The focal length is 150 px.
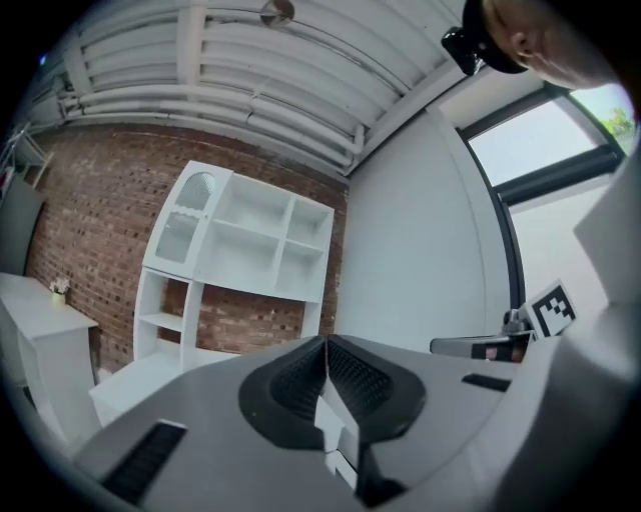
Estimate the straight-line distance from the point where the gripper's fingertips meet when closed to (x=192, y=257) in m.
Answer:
0.794

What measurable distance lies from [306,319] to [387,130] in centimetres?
162.5

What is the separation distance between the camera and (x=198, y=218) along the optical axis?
62.8 cm

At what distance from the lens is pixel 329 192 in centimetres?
142.6

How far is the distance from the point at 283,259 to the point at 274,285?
0.304 meters

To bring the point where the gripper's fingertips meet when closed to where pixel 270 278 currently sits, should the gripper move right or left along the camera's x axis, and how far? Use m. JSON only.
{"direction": "left", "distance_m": 0.280}

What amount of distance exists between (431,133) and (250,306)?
1.694m

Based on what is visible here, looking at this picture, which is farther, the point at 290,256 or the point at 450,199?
the point at 290,256

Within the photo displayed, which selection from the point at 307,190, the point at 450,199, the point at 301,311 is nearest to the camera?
the point at 450,199

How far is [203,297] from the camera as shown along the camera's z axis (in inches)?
32.36

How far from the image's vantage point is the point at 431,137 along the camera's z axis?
0.699 m

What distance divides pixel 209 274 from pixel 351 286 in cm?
97.7

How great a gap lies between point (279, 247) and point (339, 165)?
105.2 centimetres

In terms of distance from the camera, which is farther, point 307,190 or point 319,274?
point 307,190

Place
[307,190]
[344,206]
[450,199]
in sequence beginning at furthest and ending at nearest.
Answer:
[344,206] > [307,190] > [450,199]

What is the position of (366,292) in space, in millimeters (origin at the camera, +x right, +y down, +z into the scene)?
(295, 230, 991)

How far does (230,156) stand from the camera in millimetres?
1030

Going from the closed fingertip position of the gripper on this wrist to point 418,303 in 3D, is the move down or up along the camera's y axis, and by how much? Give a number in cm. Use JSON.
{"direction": "down", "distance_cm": 16.3}

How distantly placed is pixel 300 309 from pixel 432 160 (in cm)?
134.3

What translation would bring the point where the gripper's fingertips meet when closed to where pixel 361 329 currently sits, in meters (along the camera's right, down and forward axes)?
(0.247, 0.418, 0.824)

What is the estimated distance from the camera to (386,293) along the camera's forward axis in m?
0.837

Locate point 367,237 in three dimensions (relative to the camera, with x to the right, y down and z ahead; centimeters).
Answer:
(33.7, -16.0, 111.3)

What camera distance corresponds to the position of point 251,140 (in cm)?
110.3

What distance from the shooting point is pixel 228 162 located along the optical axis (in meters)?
1.017

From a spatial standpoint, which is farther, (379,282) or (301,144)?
(301,144)

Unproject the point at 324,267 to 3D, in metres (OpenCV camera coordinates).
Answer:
(0.009, 0.055, 0.920)

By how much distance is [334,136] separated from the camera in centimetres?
99.4
